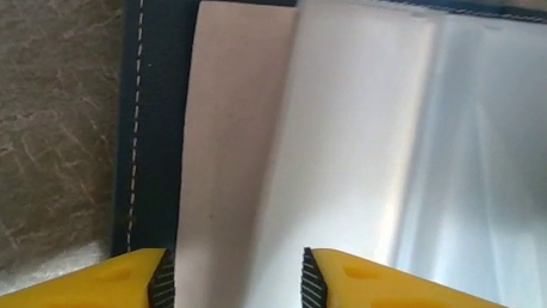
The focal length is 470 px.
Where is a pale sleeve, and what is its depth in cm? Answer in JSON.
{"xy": [227, 167], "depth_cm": 10.5}
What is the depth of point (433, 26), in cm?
11.6
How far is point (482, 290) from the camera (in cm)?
13.6
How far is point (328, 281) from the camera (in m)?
0.07
